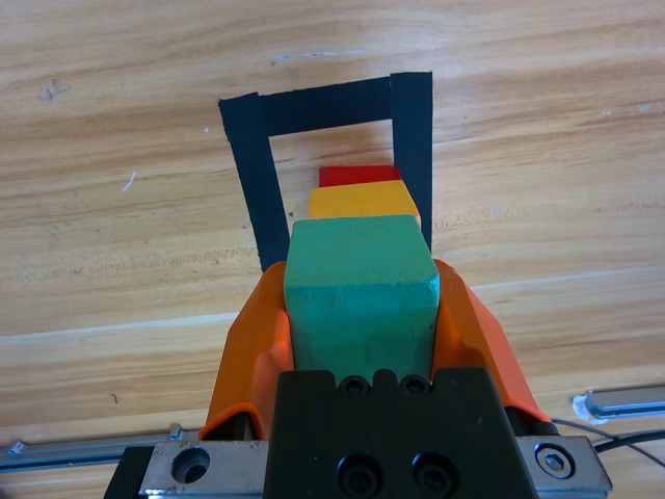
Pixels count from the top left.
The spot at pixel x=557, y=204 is 0.000 m above the table.
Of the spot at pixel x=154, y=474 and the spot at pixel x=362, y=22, the spot at pixel x=362, y=22 is lower.
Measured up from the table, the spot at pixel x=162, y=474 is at 0.166 m.
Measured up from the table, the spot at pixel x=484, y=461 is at 0.172 m.
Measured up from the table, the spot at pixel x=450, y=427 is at 0.167 m.
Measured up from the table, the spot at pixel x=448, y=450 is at 0.170 m.
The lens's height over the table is 0.206 m.
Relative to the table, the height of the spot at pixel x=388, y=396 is 0.160 m.
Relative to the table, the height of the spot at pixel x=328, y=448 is 0.170 m.
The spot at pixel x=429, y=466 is 0.171 m above the table.
